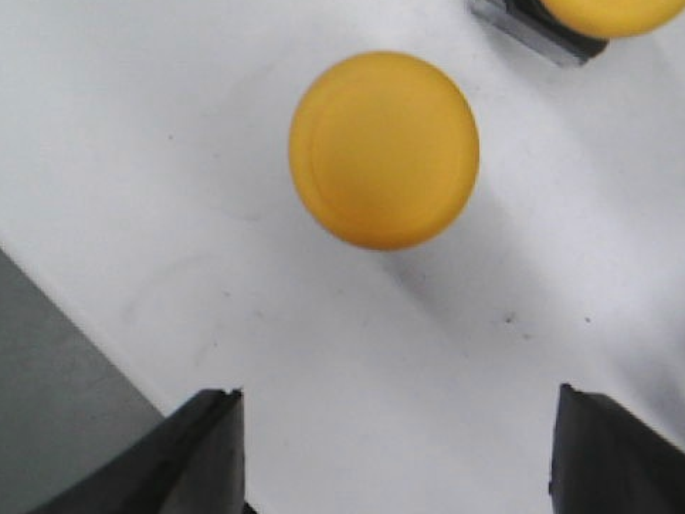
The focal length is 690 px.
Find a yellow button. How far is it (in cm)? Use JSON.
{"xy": [382, 135], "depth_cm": 13.5}
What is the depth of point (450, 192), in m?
0.14
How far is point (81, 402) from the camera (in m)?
1.00
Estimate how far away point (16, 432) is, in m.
1.00
